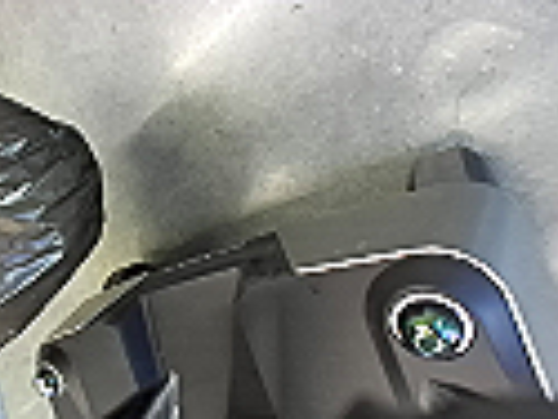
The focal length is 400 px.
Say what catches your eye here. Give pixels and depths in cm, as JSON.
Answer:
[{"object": "bag", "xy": [20, 211], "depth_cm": 43.8}]

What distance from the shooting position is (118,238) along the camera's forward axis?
2.722 ft

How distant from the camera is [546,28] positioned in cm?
45.2

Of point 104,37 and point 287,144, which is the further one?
point 104,37

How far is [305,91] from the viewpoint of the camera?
57.7cm

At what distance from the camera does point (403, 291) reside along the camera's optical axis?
30.2 centimetres

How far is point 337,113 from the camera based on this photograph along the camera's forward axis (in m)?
0.570

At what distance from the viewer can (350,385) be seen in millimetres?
352

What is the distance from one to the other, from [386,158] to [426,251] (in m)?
0.282

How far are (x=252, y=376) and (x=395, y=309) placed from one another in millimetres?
219

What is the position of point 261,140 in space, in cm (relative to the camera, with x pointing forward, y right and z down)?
(62.9, -2.9, -10.8)

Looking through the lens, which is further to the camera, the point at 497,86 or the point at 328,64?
the point at 328,64

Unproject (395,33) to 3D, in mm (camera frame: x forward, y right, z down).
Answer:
(510, 142, -219)

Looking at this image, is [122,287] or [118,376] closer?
[118,376]

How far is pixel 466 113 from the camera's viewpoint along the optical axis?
1.662ft

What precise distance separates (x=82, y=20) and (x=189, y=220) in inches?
16.37

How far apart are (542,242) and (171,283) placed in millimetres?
460

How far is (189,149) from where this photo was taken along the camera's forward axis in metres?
0.688
